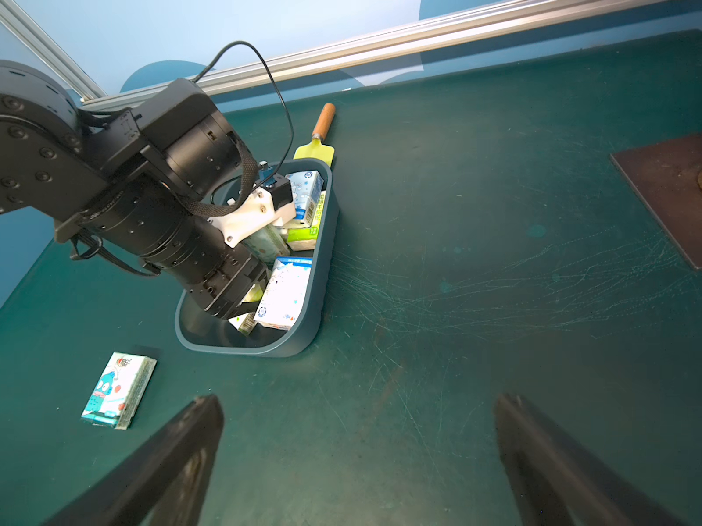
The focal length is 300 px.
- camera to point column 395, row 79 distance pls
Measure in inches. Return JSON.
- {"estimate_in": 21.1}
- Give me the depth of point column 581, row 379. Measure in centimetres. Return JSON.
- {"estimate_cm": 26.1}
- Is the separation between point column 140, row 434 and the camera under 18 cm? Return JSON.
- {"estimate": false}
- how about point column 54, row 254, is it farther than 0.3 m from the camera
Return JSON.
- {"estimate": true}
